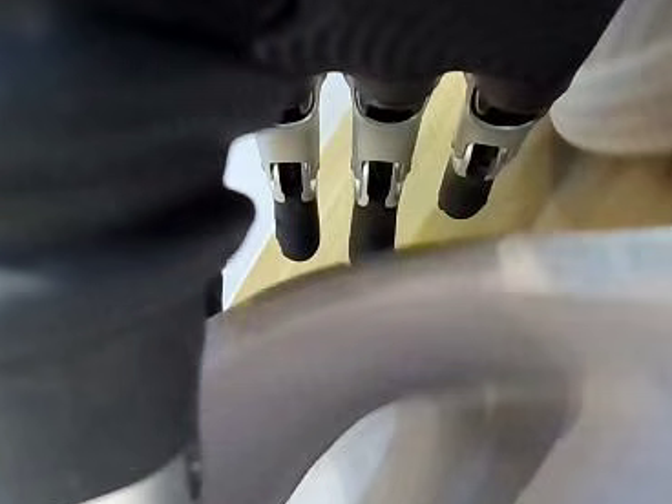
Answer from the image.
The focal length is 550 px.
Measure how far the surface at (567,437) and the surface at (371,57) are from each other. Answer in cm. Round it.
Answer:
11 cm
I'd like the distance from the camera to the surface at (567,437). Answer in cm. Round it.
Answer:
14 cm
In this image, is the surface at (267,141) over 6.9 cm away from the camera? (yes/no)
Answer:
yes
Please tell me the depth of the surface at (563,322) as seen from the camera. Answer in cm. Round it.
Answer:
13 cm
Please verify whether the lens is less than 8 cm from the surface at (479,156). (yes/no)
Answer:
no
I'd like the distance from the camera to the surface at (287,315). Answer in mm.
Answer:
119 mm
